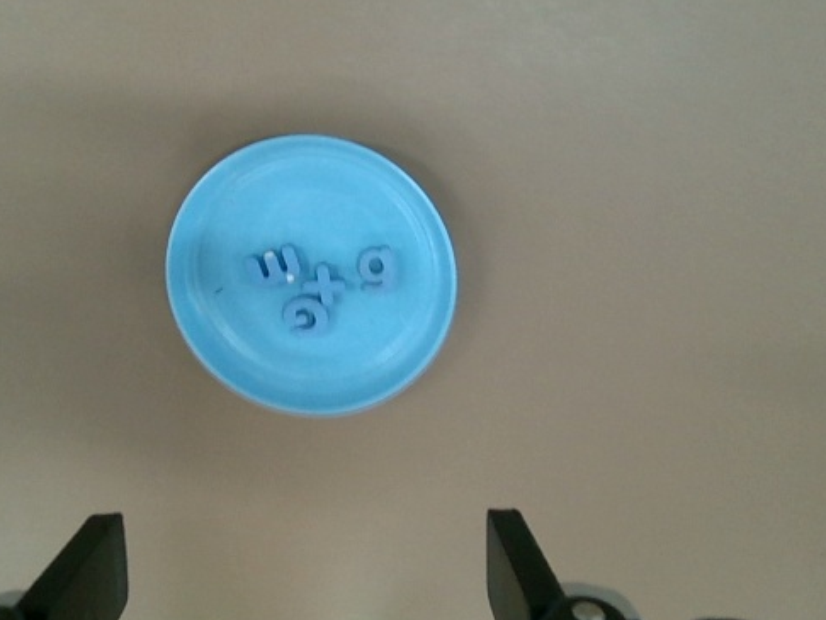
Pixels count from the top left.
1. How far should I advance the hand so its fingertips are level with the blue plate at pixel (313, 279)?
30.7 cm forward.
2. Please tell me if, in the camera image, the end effector must shift up or down to be aimed at the blue plate.
It's up.
